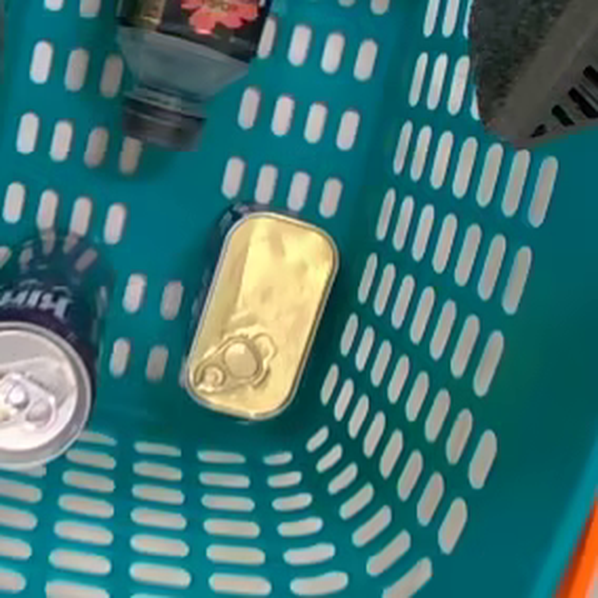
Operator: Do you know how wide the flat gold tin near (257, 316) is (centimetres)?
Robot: Approximately 5.6 cm
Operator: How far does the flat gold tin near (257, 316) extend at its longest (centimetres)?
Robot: Approximately 10.1 cm
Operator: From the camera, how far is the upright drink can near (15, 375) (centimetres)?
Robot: Approximately 28.7 cm
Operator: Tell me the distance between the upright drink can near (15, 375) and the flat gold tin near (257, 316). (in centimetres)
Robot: Approximately 14.3 cm
